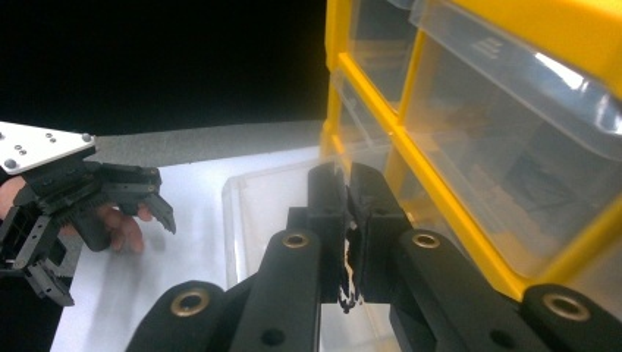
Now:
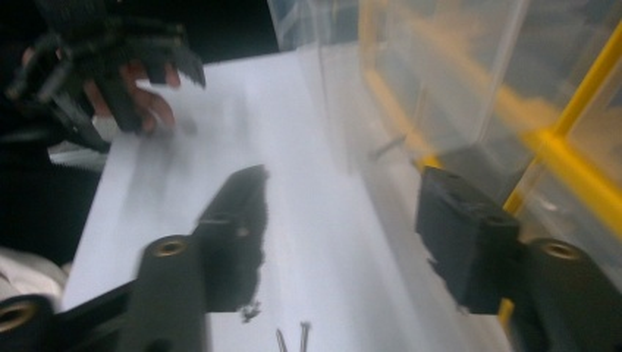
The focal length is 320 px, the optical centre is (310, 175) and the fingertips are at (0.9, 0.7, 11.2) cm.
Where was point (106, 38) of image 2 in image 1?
[83, 191]
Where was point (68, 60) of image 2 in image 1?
[45, 215]
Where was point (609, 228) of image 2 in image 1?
out of view
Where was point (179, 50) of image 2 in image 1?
[152, 197]
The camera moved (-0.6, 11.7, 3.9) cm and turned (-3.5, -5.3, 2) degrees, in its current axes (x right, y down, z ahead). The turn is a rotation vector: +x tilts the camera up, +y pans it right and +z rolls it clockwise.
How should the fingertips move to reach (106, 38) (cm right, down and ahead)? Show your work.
In image 1: (83, 191)
Lens distortion: small
With the camera's turn undone = (83, 191) rotated by (3.5, 5.3, -2) degrees = (126, 178)
Parallax in y = 178 - 38 = 140 px
Pixels from centre = 178 - 175 = 3 px
Depth = (focal length * move down - pixels from centre * move ahead) / parallax = (320 * 11.7 - 3 * 3.9) / 140 = (3744 - 11.7) / 140 = 3732.3 / 140 = 26.7 cm
Right of the camera ~ -17.3 cm
Down from the camera ~ -11.5 cm
Offset = (right, down, depth) - fingertips = (-17.3, -11.5, 26.7) - (0.9, 0.7, 11.2) = (-18.2, -12.2, 15.5) cm
Would closing now pinch that exact spot? no
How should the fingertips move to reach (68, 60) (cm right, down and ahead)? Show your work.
In image 1: (45, 215)
Lens distortion: small
With the camera's turn undone = (45, 215) rotated by (3.5, 5.3, -2) degrees = (94, 201)
Parallax in y = 201 - 60 = 141 px
Pixels from centre = 201 - 175 = 26 px
Depth = (focal length * move down - pixels from centre * move ahead) / parallax = (320 * 11.7 - 26 * 3.9) / 141 = (3744 - 101.4) / 141 = 3642.6 / 141 = 25.8 cm
Right of the camera ~ -19.8 cm
Down from the camera ~ -9.4 cm
Offset = (right, down, depth) - fingertips = (-19.8, -9.4, 25.8) - (0.9, 0.7, 11.2) = (-20.7, -10.1, 14.6) cm
Would closing now pinch that exact spot? no
